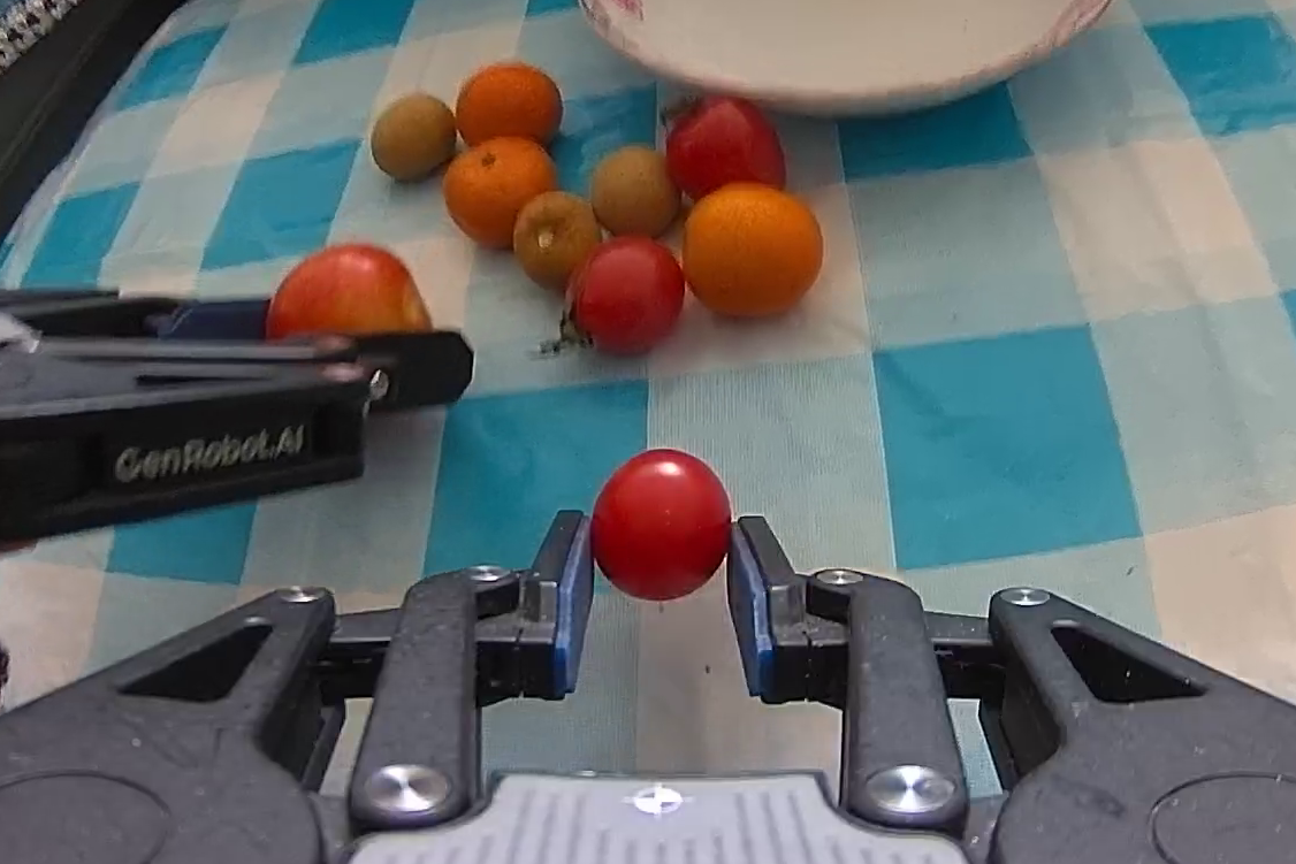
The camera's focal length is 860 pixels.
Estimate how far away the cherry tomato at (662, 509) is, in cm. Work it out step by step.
Physical span ≈ 2.4 cm
Edge pixels: (662, 449), (662, 602)
Apparent span = 602 − 449 = 153 px
Distance = focal length × physical span ÷ apparent span = 860 × 2.4 ÷ 153 = 13.5 cm
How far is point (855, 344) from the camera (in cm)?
20.6
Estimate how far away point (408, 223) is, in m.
0.268
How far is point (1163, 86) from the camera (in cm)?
22.4
